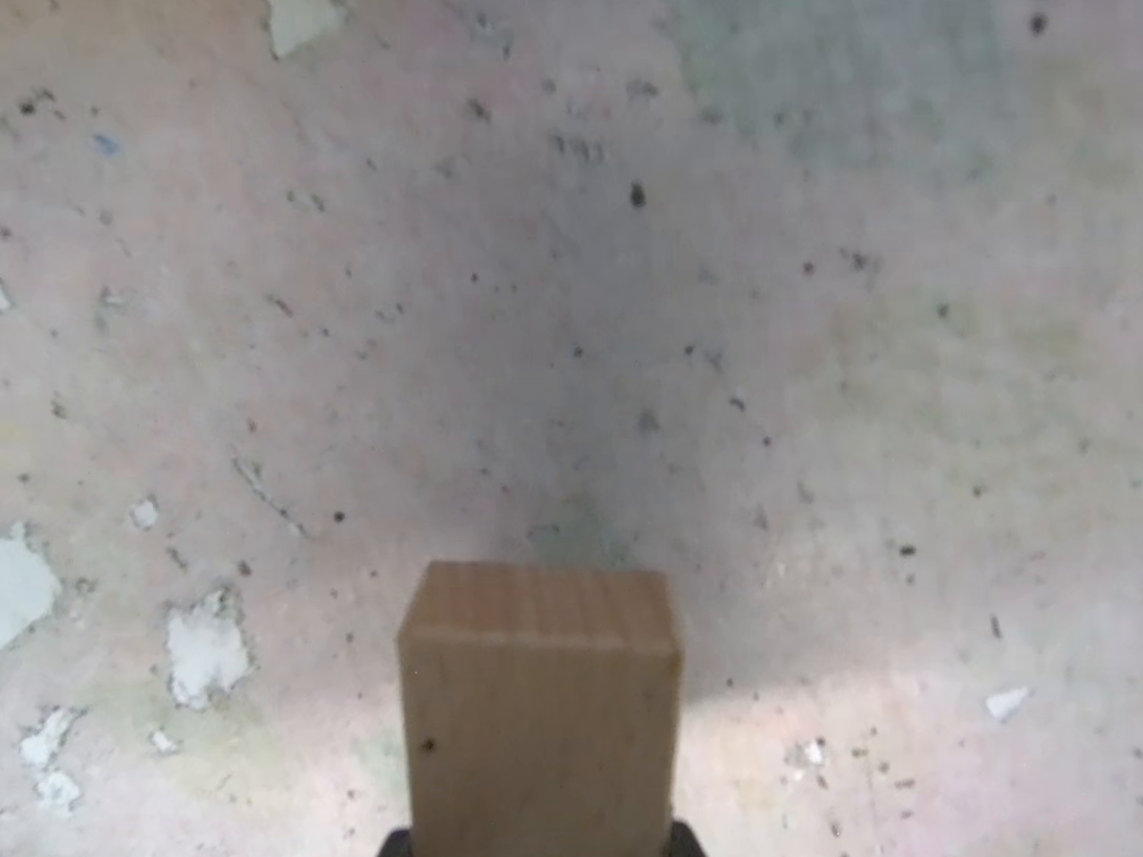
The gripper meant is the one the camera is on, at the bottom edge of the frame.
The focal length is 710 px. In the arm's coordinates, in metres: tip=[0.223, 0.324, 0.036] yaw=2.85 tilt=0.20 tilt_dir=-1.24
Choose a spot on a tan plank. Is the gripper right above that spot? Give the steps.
Tan plank: pixel (540, 703)
Where the gripper would land: (524, 852)
Gap right in the image ≈ 0.003 m
Gap up in the image ≈ 0.031 m
Image right, in the arm's axes = (cos(yaw), sin(yaw)) = (cos(2.85), sin(2.85)) = (-0.958, 0.287)
Image up, in the arm's axes = (-sin(yaw), cos(yaw)) = (-0.287, -0.958)
Move = gap right × image right + gap up × image up = 0.003 × (-0.958, 0.287) + 0.031 × (-0.287, -0.958) = (-0.012, -0.029) m
Target = tip + move = (0.223, 0.324) + (-0.012, -0.029) = (0.211, 0.295) m
Length of the move = √((-0.012)² + (-0.029)²) = 0.031 m
Lined up (within 0.02 m)? 0.031 ≥ 0.02, so no
